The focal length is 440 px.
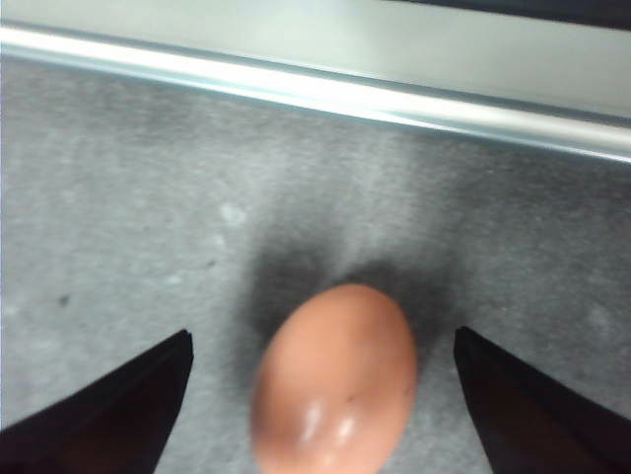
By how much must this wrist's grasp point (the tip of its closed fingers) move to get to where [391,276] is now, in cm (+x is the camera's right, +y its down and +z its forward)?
(2.2, -1.6, 2.5)

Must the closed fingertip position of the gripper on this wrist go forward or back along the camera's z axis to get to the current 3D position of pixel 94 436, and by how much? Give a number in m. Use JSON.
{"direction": "back", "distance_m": 0.044}

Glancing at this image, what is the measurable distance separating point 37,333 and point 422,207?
0.473 feet

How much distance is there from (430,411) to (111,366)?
109 millimetres

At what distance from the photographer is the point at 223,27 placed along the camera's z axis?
122mm

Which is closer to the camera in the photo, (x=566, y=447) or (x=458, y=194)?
(x=566, y=447)

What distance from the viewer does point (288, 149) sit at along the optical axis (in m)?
0.161

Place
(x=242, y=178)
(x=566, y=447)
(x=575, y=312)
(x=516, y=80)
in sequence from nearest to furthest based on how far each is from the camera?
(x=566, y=447) < (x=516, y=80) < (x=575, y=312) < (x=242, y=178)

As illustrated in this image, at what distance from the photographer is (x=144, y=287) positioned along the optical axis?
159 mm

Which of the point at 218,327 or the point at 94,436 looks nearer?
the point at 94,436

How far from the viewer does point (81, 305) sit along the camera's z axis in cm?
16.1

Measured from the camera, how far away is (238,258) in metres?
0.156

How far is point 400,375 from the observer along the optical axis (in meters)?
0.115

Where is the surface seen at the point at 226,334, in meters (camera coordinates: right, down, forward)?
(-0.033, 0.034, 0.152)

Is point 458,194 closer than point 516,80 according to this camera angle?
No

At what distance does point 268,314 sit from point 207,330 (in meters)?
0.022

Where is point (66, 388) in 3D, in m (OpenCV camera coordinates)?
(-0.090, 0.054, 0.156)

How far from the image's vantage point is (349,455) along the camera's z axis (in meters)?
0.110

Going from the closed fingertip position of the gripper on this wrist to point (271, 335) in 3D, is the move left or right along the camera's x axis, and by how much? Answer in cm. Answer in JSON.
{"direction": "left", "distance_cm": 1.8}

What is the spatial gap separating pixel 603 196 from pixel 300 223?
9.9 cm

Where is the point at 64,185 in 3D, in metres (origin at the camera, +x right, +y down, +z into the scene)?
(-0.099, -0.019, 0.170)

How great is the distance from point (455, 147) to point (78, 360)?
151mm

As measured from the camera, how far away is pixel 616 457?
6.6 centimetres

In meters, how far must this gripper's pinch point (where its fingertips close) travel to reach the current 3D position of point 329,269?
0.034

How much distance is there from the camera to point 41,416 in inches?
3.11

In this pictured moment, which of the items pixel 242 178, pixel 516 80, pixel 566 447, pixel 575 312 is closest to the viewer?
pixel 566 447
